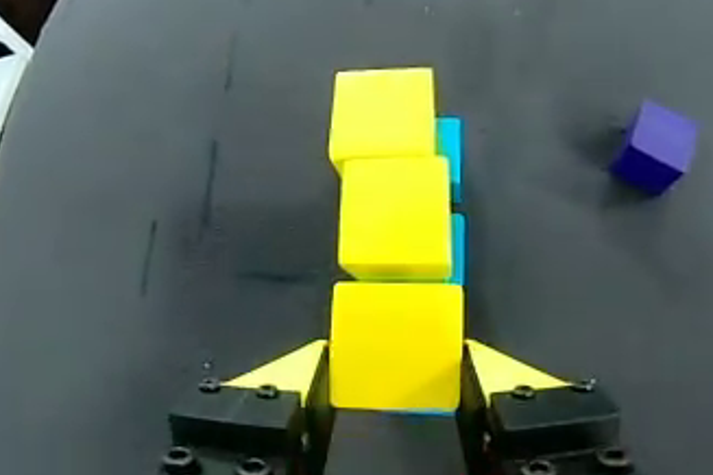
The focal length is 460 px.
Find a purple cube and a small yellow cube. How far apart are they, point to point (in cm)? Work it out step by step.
Purple cube: pixel (661, 140), depth ≈ 18.4 cm
Small yellow cube: pixel (384, 107), depth ≈ 13.7 cm
Gap in the image plane ≈ 12.5 cm
Depth gap = 18.4 - 13.7 = 4.7 cm
Distance = sqrt(gap in the image plane^2 + depth gap^2) = sqrt(12.5^2 + 4.7^2) = 13.4 cm
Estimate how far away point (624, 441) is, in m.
0.165
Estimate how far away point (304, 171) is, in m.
0.230
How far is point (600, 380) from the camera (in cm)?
17.7
